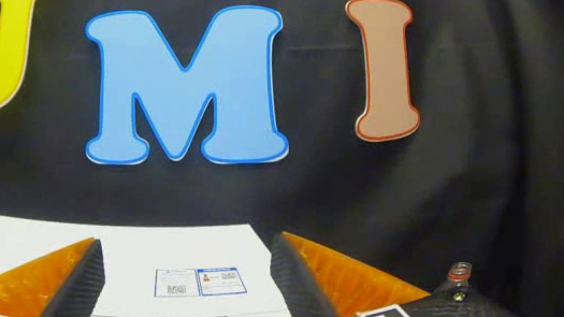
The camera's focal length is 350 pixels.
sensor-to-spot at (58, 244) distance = 367 mm
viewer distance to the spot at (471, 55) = 654 mm
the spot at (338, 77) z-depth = 593 mm
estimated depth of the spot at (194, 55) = 531 mm
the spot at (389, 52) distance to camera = 612 mm
